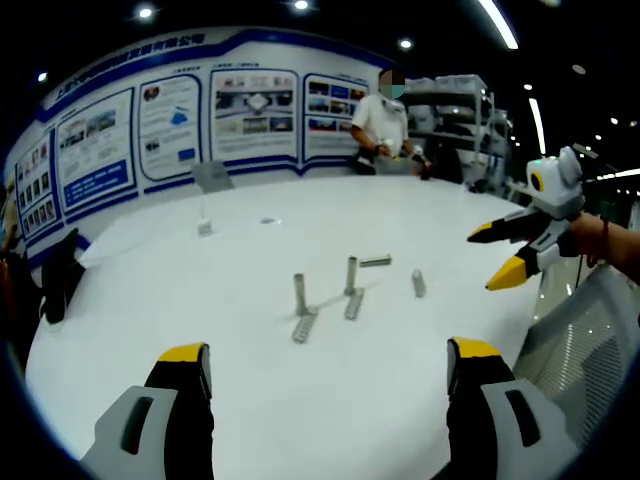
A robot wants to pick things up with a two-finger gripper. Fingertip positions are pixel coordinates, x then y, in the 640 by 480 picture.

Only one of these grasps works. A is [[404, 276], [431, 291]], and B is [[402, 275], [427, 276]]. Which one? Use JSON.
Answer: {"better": "B", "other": "slips"}

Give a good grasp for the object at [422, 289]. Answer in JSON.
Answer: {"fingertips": [[407, 283], [428, 284]]}

